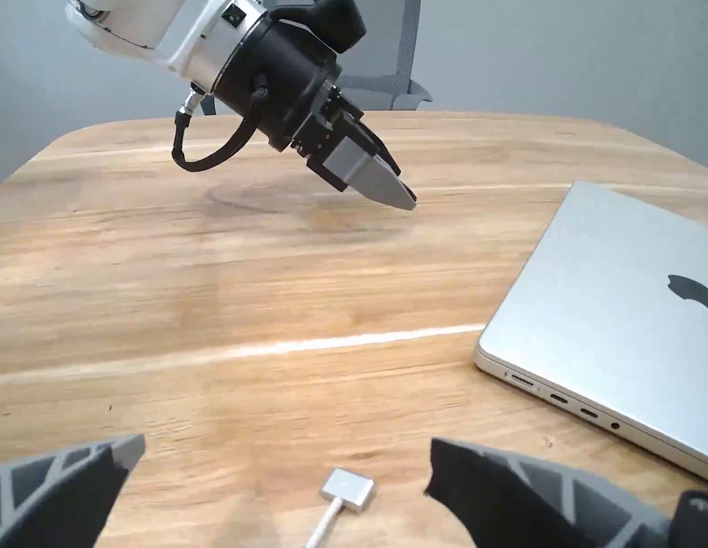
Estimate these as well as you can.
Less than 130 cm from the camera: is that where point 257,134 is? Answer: Yes.
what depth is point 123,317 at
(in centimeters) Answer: 23.7 cm.
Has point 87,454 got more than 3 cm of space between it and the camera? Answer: Yes.
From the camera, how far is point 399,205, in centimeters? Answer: 33.9 cm.
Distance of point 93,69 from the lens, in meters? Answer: 1.534 m.
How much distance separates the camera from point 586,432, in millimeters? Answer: 205 mm.
